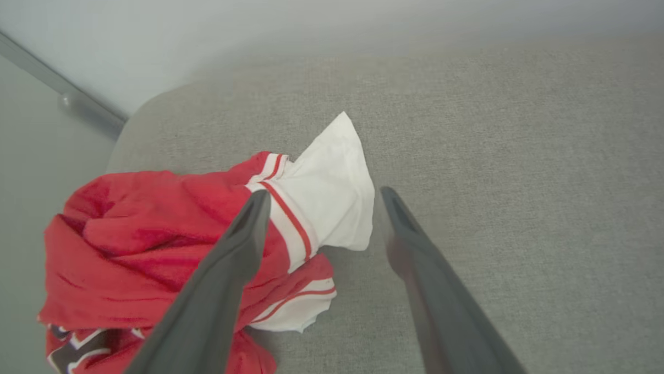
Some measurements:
**Question:** From the camera's point of view, is the garment at x=152, y=239 more than 67 mm away? Yes or no?
**Answer:** Yes

**Question:** From the camera's point of view, is pixel x=87, y=239 more than 90 mm away? Yes or no?
**Answer:** Yes

**Question:** From the camera's point of view, is pixel x=302, y=31 more than 1000 mm away? Yes or no?
**Answer:** No

**Question:** From the camera's point of view, is pixel x=59, y=240 more than 250 mm away? Yes or no?
**Answer:** No

**Question:** From the camera's point of view, is pixel x=624, y=27 more than 800 mm away? Yes or no?
**Answer:** No

**Question:** From the camera's point of view, is pixel x=139, y=225 more than 320 mm away? Yes or no?
**Answer:** No

